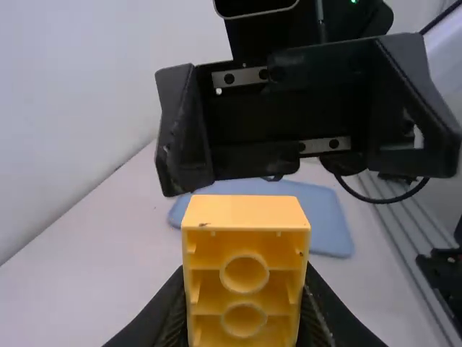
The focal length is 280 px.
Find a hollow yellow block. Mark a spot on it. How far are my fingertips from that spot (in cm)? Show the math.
Where the fingertips would meet: at (238, 278), depth ≈ 9.5 cm
Hollow yellow block: at (246, 242), depth ≈ 7.2 cm
Ahead = object depth − fingertip depth = 7.2 − 9.5 = -2.3 cm
Right of the fingertips ≈ 0.2 cm
Down from the fingertips ≈ -1.7 cm
Distance = √(ahead² + right² + down²) = √((-2.3)² + 0.2² + (-1.7)²) = 2.9 cm
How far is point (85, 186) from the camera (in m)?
0.65
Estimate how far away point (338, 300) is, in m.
0.07
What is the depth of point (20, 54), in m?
0.43
